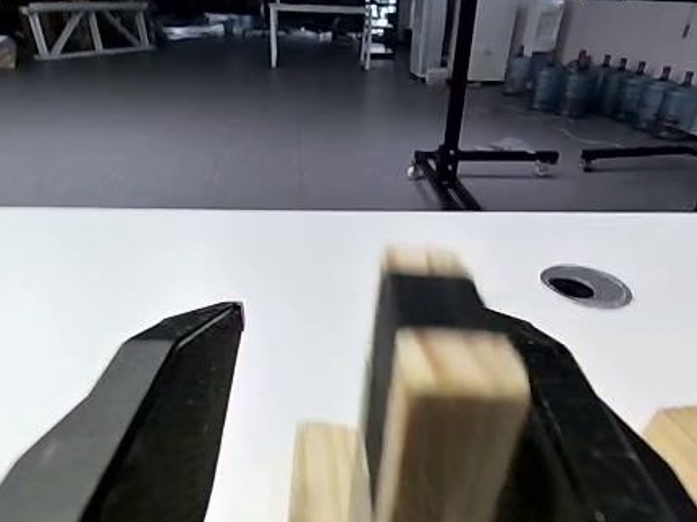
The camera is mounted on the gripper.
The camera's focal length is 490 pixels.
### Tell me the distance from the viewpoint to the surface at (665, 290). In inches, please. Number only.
13.5

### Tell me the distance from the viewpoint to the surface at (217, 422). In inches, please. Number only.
3.3

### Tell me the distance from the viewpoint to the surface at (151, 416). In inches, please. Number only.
2.4

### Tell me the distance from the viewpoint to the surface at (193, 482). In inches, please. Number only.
2.9

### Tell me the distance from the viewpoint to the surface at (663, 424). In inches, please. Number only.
7.9

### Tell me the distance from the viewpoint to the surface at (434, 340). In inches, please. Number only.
2.5

